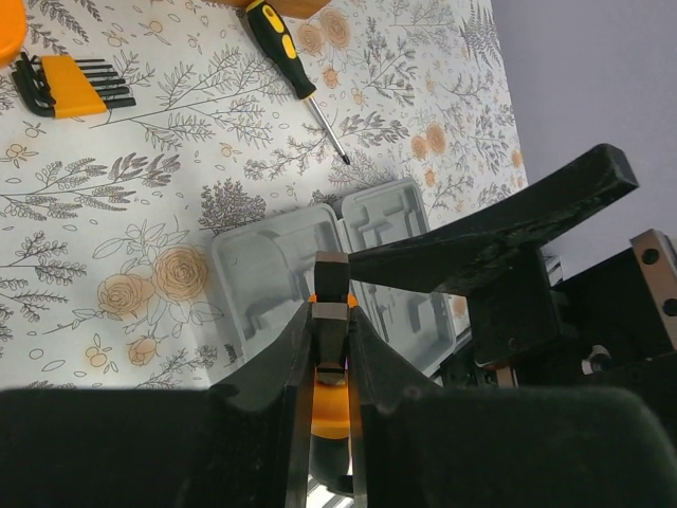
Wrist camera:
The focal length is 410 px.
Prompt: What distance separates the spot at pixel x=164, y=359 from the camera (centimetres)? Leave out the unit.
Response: 27.7

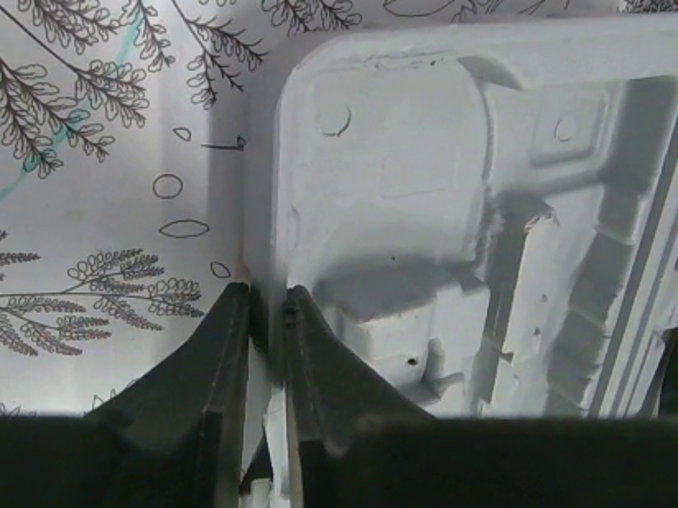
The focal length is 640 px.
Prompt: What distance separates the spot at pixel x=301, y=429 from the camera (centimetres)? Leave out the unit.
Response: 7.4

